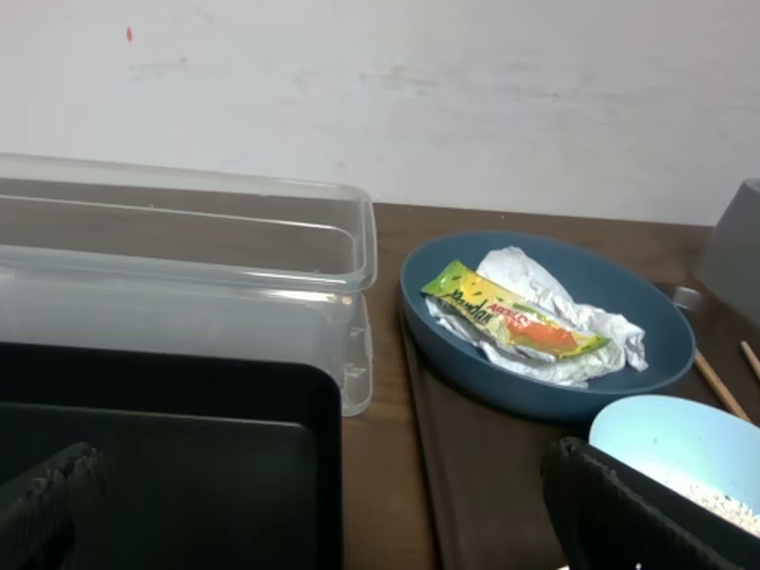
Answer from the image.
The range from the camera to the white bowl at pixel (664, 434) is 28.9 centimeters.
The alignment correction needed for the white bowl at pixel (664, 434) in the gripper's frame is 19.4 centimeters right and 13.1 centimeters down.
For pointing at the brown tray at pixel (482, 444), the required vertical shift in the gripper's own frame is down.
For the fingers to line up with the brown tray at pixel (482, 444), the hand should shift 9.8 centimeters right.
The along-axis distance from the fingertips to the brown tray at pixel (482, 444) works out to 16.9 centimeters.
